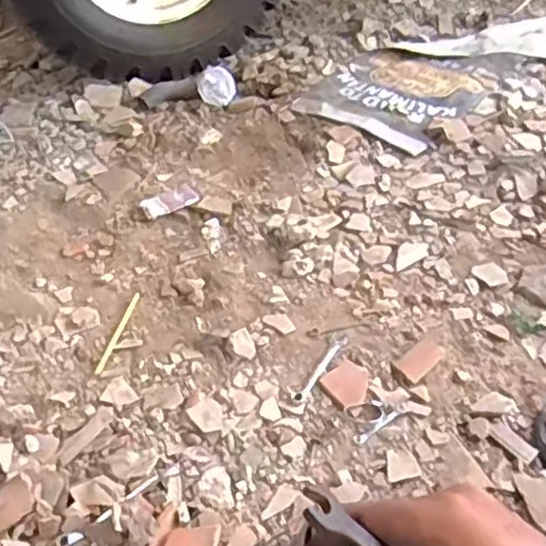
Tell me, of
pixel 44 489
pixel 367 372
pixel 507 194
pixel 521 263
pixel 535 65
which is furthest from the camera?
pixel 535 65

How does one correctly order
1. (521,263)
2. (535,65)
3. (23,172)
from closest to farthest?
(521,263) → (23,172) → (535,65)

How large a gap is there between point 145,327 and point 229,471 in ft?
1.129

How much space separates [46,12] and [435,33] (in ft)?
3.527

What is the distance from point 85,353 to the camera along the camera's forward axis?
125.5 cm

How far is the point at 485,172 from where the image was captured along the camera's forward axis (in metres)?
1.535

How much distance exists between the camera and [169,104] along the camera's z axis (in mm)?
1860

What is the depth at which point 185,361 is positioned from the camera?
1192 mm

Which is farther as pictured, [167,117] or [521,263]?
[167,117]

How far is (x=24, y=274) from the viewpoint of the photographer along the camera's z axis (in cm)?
141.2

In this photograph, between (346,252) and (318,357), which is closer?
(318,357)

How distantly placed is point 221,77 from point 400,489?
1194mm

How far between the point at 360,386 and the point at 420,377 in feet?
0.329

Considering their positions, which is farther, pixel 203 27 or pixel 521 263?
pixel 203 27

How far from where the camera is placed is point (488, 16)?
210.2 centimetres

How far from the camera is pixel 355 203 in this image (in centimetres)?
150.2

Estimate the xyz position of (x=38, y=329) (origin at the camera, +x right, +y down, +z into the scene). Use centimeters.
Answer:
(-42.7, 10.4, 129.9)

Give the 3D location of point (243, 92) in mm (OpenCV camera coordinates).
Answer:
(-80, -485, 1913)

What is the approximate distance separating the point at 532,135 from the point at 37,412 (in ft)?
4.006

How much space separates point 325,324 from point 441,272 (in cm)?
26.7

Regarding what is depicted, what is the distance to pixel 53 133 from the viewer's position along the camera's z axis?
1781 millimetres

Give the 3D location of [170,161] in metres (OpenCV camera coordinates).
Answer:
(-0.238, -0.260, 1.658)

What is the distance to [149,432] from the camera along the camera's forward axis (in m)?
1.095
